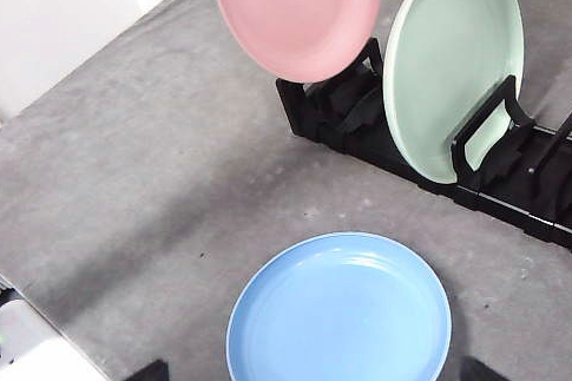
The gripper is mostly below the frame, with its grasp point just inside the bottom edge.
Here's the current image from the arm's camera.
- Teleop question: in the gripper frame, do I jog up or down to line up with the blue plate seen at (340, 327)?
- down
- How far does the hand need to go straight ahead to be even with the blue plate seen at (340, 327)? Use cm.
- 31.7cm
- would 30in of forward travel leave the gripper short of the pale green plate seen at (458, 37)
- no
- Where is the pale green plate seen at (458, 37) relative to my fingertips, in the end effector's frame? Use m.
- right by 0.133m / up by 0.076m / forward by 0.423m
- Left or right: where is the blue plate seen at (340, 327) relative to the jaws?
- right
